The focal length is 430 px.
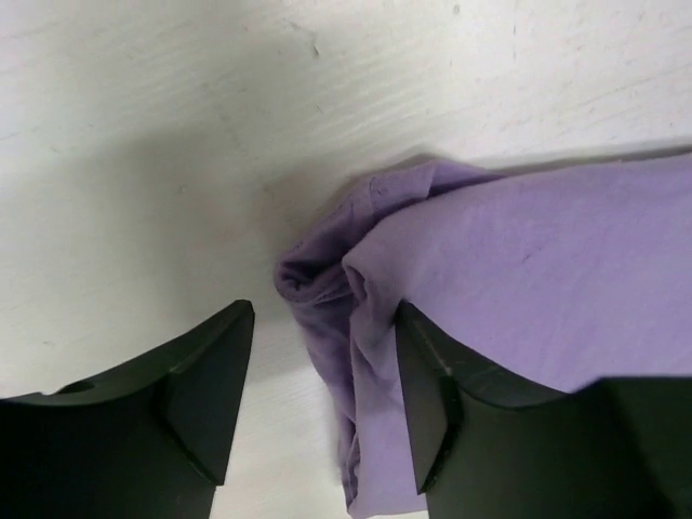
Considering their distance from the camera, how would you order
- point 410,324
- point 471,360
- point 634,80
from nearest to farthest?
point 471,360, point 410,324, point 634,80

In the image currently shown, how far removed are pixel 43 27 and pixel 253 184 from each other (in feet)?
0.211

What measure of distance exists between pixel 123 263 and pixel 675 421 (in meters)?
0.149

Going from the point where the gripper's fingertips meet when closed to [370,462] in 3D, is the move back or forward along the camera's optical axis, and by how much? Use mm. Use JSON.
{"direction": "forward", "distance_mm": 50}

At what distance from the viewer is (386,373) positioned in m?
0.162

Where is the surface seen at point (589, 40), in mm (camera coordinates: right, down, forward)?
(80, -71, 134)

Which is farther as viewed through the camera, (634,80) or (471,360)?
(634,80)

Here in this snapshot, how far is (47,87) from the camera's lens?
4.24 inches

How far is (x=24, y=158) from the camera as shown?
11.7 cm

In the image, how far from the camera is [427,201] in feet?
0.476

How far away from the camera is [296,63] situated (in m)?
0.118

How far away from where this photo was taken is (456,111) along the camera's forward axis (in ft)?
0.454

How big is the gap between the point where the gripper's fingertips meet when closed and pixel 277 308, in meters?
0.030

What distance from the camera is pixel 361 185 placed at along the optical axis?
144 mm

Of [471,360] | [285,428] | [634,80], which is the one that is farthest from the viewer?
[285,428]

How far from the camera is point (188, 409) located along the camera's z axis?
0.286ft

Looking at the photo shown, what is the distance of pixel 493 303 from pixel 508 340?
1.06 inches

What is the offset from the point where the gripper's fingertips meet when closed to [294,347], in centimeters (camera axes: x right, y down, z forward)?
(-1.4, 2.1, 4.0)

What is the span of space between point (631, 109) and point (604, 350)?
0.382ft

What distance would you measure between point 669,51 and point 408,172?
99mm

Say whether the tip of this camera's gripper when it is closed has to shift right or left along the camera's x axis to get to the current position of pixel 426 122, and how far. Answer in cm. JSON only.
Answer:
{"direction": "right", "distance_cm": 3.4}

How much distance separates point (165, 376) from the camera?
8.2cm

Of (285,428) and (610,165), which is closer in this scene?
(610,165)

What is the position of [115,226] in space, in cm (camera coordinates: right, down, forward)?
(-7.1, -1.2, 13.5)

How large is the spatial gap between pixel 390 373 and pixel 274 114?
102mm

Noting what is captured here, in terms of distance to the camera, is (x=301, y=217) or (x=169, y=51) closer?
(x=169, y=51)

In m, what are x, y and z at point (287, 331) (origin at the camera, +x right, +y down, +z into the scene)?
(-0.022, 0.029, 0.182)
